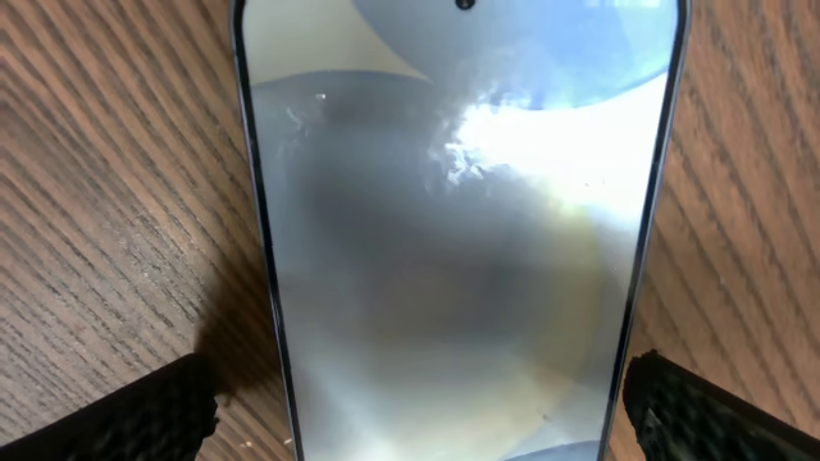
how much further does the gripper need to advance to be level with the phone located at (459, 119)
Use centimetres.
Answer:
1.0 cm in the pointing direction.
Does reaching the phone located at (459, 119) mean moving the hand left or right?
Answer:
My answer: right.
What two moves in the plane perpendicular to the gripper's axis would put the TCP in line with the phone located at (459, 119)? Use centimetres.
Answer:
Move the gripper 1.0 cm to the right and 5.6 cm up.
